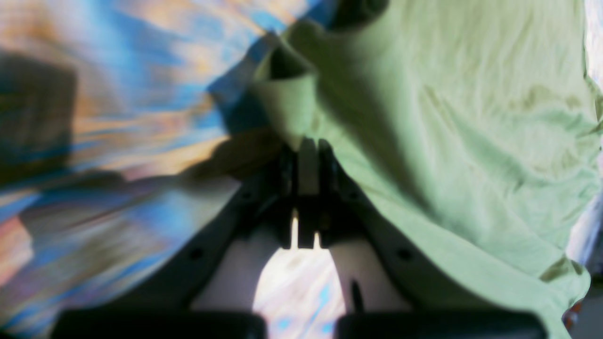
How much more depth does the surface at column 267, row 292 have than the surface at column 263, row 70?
Depth difference is 3.4 centimetres.

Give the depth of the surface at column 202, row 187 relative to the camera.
It's about 11.3 centimetres away.

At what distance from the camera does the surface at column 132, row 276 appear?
Maybe 10.7 centimetres.

